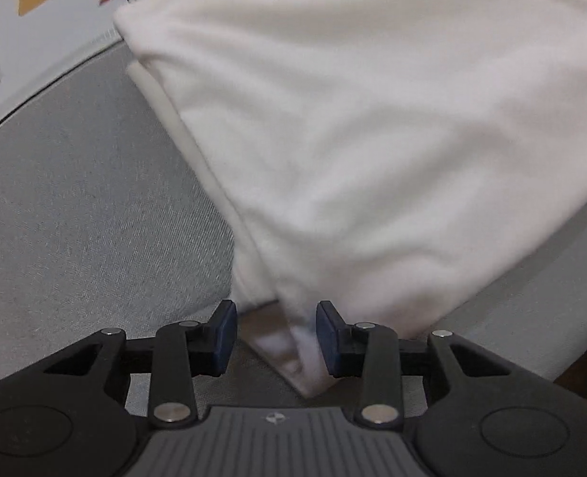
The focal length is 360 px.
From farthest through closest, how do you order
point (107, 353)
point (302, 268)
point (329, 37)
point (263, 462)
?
point (329, 37) > point (302, 268) > point (107, 353) > point (263, 462)

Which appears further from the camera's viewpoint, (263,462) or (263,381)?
(263,381)

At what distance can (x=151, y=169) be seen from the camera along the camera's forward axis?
196 mm

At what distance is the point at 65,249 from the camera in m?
0.189

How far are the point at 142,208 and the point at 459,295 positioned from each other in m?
0.186

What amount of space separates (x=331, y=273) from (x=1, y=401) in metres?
0.142

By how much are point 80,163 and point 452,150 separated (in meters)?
0.228

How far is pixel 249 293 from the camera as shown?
0.162m

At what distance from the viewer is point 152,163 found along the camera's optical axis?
7.75 inches

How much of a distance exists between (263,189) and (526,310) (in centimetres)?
17.6

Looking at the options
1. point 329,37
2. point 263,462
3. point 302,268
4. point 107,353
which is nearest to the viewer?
point 263,462

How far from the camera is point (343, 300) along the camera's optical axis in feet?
0.542

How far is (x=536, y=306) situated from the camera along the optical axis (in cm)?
18.4

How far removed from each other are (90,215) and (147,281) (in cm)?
5.8

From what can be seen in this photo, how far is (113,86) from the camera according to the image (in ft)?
0.673

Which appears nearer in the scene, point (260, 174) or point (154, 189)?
point (260, 174)

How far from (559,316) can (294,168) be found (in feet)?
0.648

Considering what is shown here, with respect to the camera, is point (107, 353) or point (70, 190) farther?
point (70, 190)

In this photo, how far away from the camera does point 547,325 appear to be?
18.2 centimetres

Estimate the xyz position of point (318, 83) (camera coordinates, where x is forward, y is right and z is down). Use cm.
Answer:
(18.5, 1.4, -8.6)

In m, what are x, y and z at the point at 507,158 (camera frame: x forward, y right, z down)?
(0.182, 0.130, -0.046)

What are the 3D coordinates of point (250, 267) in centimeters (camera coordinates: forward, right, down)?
(16.5, -2.0, 1.4)

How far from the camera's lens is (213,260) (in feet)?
0.620
